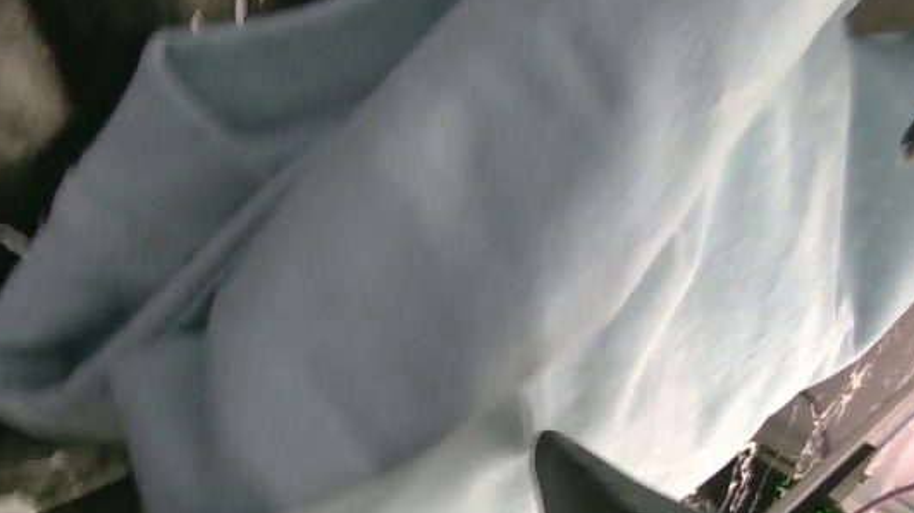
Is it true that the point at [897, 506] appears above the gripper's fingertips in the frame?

no

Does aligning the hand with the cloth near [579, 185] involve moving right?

yes

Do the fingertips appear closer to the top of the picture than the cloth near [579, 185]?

no

